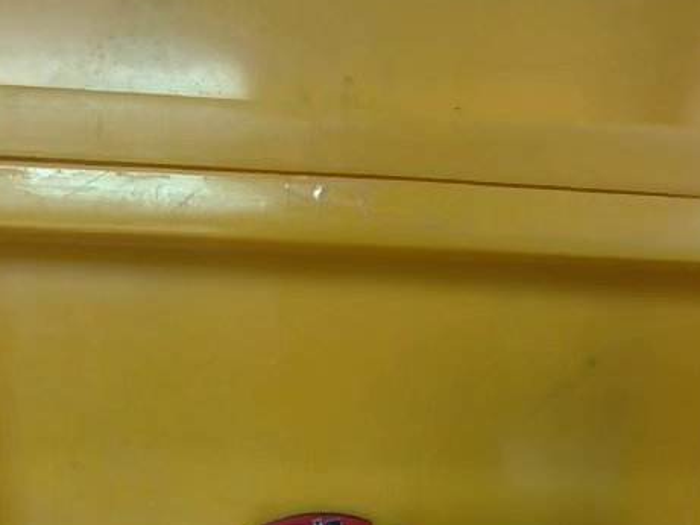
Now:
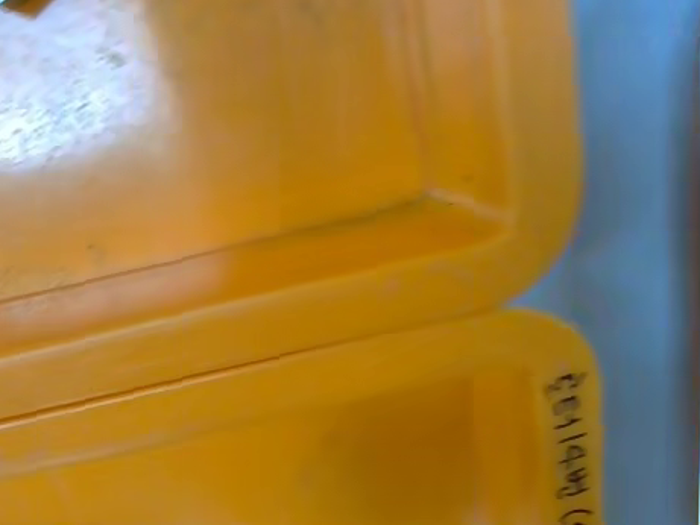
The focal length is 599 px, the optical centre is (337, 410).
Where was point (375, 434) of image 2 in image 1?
[634, 371]
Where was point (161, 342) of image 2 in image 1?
[637, 148]
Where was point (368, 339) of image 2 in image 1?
out of view
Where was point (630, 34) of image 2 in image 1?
out of view
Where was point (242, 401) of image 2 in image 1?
[676, 232]
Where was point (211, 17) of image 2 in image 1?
out of view
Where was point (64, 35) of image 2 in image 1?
out of view
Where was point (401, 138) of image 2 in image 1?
out of view
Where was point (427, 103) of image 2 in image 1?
out of view
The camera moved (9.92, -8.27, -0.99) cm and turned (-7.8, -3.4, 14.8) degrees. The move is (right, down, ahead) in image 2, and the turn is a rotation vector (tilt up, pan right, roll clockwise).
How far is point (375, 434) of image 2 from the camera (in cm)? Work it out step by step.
Match in image 1: (634, 371)
Lens distortion: small
Corrected for the turn = (634, 371) rotated by (7.8, 3.4, -14.8) degrees = (656, 202)
Shift in x = 656 - 375 = 281 px
Pixels from centre = 656 - 337 = 319 px
Depth = (focal length * move right - pixels from centre * move ahead) / shift = (599 * 9.92 - 319 * (-0.99)) / 281 = (5942.08 - (-315.81)) / 281 = 6257.89 / 281 = 22.3 cm
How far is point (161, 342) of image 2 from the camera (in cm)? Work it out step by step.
Match in image 1: (637, 148)
Lens distortion: small
Corrected for the turn = (637, 148) rotated by (7.8, 3.4, -14.8) degrees = (612, -49)
Shift in x = 612 - 161 = 451 px
Pixels from centre = 612 - 337 = 275 px
Depth = (focal length * move right - pixels from centre * move ahead) / shift = (599 * 9.92 - 275 * (-0.99)) / 451 = (5942.08 - (-272.25)) / 451 = 6214.33 / 451 = 13.8 cm
